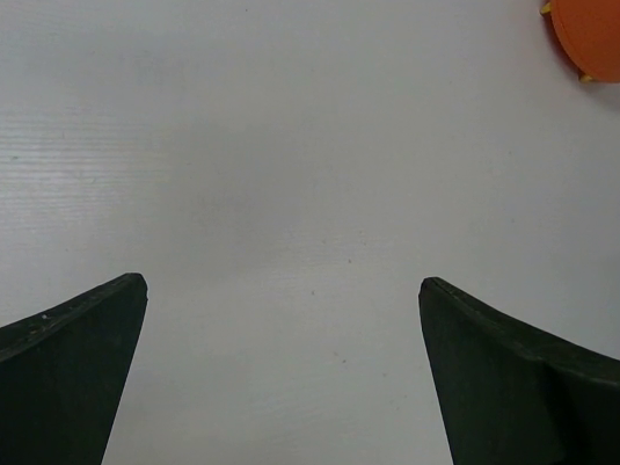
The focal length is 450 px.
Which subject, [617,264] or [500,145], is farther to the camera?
[617,264]

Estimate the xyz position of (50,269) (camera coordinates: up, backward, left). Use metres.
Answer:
(-0.022, -0.258, 0.152)

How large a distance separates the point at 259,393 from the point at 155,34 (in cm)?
25.6

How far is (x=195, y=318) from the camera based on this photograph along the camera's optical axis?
0.945 ft

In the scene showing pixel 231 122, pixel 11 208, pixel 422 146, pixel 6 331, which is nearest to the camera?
pixel 6 331

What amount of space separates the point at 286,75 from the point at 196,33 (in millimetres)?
73

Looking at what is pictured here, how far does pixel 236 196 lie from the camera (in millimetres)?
315

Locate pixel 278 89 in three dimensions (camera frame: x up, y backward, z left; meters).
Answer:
(0.109, -0.345, 0.024)

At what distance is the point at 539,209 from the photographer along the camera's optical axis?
0.444m

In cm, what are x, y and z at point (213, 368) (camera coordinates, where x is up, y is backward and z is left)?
(-8.7, -28.7, 6.2)

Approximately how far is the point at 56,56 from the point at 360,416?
317 millimetres

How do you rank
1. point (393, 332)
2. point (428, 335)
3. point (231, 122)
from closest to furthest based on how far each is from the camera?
point (428, 335), point (231, 122), point (393, 332)

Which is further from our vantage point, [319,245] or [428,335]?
[319,245]

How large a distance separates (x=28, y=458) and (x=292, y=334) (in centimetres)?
23.5

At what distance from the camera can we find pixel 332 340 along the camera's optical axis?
326mm

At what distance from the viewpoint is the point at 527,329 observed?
0.326ft

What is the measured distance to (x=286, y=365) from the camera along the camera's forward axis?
1.011 ft

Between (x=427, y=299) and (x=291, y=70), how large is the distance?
0.263 metres

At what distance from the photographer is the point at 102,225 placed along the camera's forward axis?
0.900ft

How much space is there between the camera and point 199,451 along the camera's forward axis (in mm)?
275

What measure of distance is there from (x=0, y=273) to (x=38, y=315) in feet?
0.602

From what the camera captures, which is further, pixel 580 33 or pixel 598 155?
pixel 598 155

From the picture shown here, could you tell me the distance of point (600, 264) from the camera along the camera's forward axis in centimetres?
46.8
